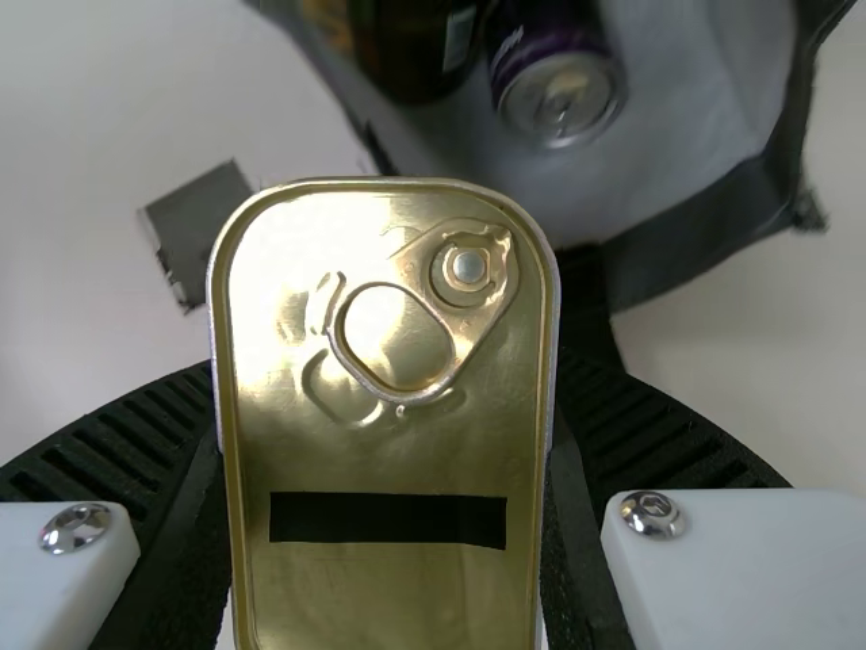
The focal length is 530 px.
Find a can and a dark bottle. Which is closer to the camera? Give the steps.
Can: pixel (386, 308), depth ≈ 8.3 cm
Dark bottle: pixel (416, 48), depth ≈ 25.0 cm
Depths: 8.3 < 25.0
Closer: can
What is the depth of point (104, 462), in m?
0.078
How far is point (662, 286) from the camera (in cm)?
20.5
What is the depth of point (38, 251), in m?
0.278
